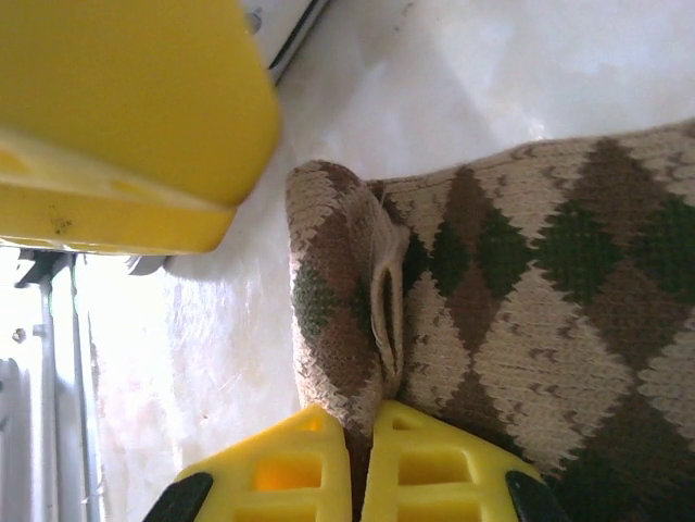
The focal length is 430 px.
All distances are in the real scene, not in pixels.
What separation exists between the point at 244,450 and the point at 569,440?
58 millimetres

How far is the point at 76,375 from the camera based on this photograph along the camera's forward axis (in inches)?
8.24

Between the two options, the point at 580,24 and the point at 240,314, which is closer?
the point at 580,24

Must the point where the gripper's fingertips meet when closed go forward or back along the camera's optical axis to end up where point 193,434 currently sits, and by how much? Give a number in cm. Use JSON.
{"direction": "forward", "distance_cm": 5.4}

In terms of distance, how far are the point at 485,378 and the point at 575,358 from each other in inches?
0.69

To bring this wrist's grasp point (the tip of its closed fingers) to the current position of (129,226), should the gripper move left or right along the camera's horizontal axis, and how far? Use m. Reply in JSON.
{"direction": "left", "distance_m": 0.047}

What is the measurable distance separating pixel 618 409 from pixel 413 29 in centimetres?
10.3

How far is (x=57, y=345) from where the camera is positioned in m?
0.229

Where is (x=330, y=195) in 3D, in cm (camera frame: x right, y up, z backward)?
(-0.3, 1.4, -8.6)

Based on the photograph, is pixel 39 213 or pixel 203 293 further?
pixel 203 293

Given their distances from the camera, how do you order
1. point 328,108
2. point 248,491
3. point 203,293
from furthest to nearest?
point 203,293 → point 328,108 → point 248,491

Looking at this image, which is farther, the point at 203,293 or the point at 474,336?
the point at 203,293

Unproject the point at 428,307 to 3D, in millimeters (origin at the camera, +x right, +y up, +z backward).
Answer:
(18, -9, -98)

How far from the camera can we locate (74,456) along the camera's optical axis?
198 mm

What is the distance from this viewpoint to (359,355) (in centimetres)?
8.3

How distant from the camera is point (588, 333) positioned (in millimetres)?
79

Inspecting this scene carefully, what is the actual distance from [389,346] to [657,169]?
6.0cm

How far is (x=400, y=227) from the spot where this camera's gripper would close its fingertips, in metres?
0.047

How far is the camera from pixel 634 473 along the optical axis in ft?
0.236

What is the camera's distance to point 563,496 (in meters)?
0.077

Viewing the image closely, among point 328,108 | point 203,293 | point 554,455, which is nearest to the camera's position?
point 554,455

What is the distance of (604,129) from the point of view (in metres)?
0.084

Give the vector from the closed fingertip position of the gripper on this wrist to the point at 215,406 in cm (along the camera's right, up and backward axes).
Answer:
(-4.5, -1.2, -4.9)

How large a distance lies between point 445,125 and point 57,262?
242 millimetres

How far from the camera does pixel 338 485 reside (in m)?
0.060

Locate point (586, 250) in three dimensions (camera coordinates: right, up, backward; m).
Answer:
(0.045, 0.003, -0.081)
